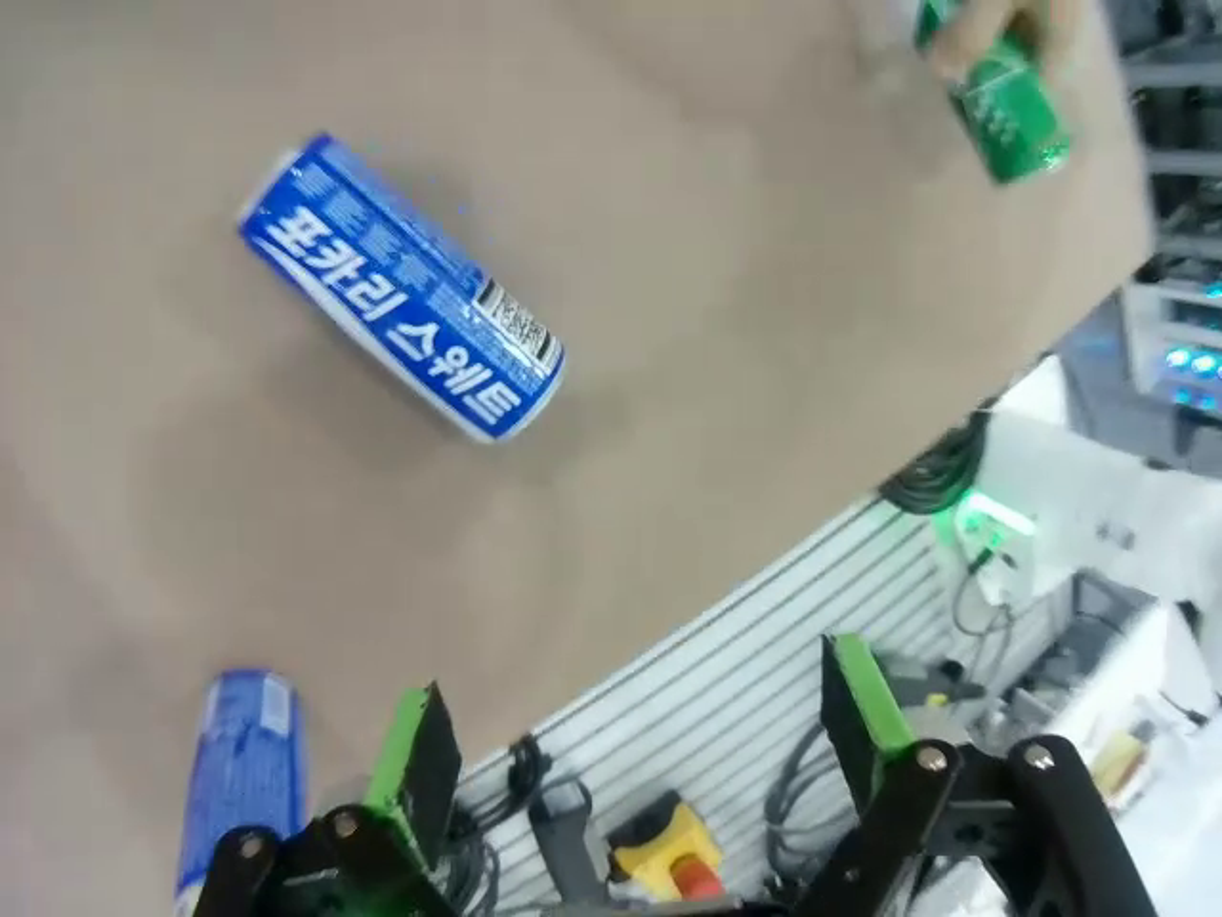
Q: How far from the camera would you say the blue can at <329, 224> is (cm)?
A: 21.2
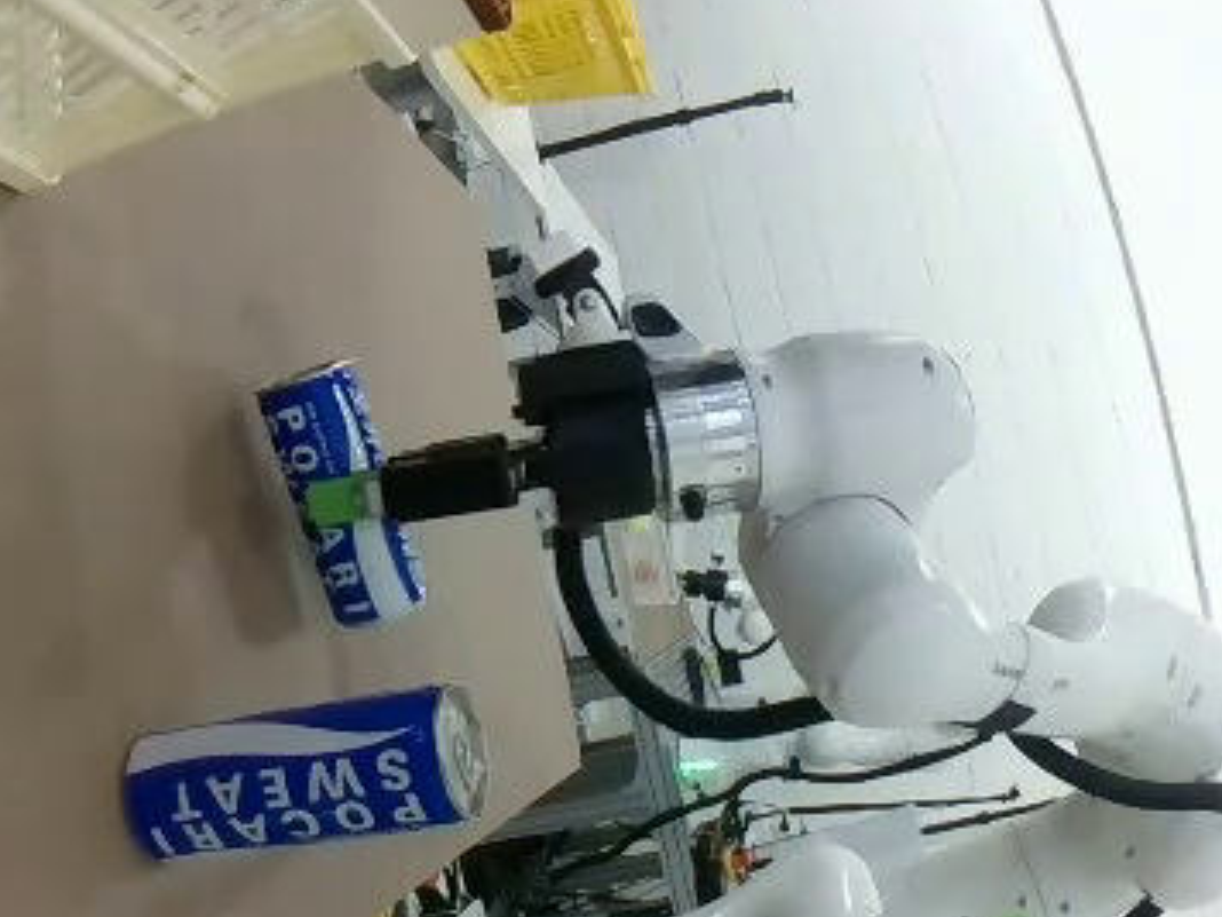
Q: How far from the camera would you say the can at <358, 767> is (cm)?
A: 43.0
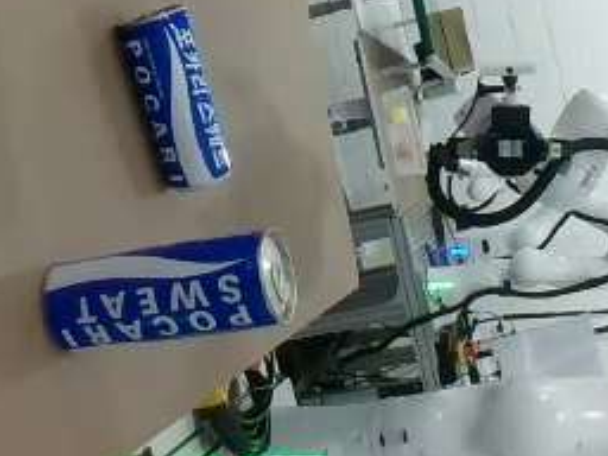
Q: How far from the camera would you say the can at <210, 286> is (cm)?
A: 43.0
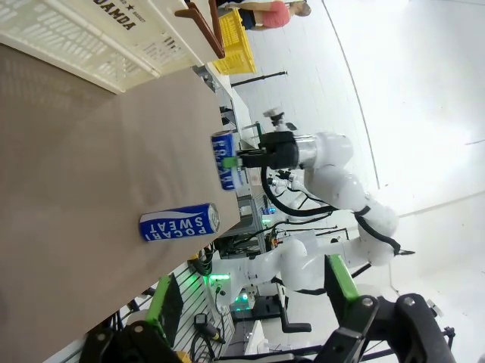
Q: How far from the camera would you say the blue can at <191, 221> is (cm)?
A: 43.0
